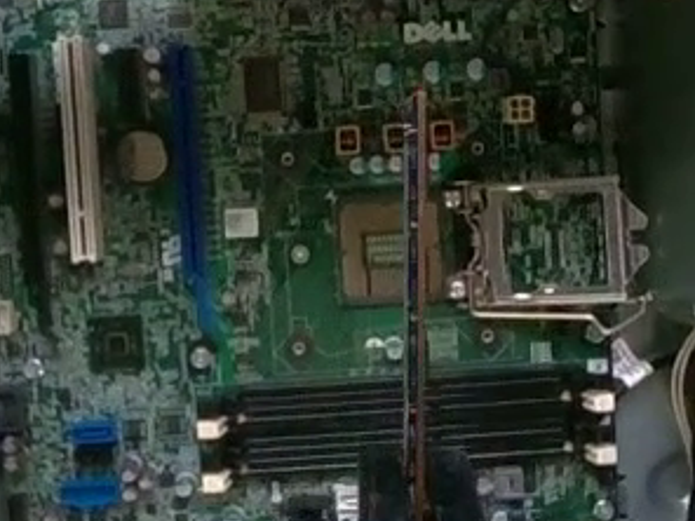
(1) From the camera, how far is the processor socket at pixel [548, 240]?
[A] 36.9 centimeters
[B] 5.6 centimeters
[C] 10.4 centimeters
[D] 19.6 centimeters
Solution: A
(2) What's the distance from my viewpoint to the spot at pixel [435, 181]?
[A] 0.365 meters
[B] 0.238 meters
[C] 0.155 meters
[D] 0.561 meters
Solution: A
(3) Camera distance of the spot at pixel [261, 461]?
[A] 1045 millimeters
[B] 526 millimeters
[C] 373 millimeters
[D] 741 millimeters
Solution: C
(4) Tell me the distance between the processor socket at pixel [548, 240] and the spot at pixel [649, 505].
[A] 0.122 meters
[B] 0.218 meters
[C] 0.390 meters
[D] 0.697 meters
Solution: A
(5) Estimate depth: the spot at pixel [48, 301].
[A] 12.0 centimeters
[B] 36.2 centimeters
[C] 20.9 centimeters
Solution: B
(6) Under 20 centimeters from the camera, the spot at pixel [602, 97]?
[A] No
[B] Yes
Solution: A
